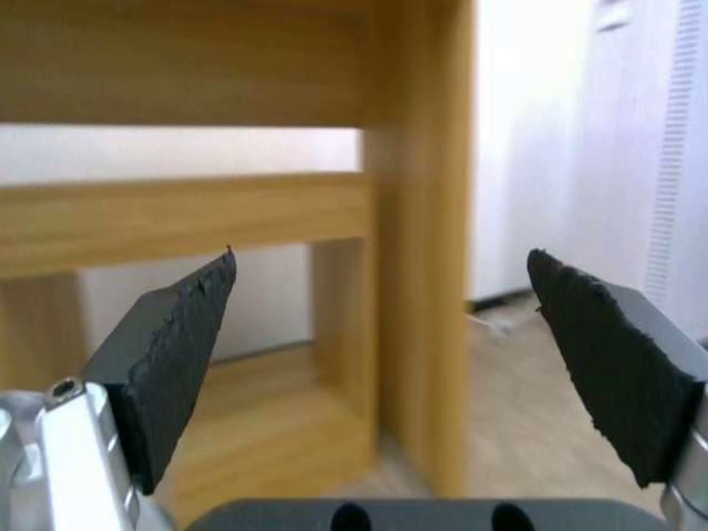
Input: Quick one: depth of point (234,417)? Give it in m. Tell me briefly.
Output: Along the camera's viewing axis, point (234,417) is 0.781 meters out.
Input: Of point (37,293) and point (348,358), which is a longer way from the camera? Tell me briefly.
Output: Of point (37,293) and point (348,358), the more remote from the camera is point (348,358).
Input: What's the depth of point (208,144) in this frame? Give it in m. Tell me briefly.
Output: The z-distance from the camera to point (208,144) is 0.965 meters.
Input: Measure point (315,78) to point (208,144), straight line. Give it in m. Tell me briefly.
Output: The distance of point (315,78) from point (208,144) is about 0.346 meters.
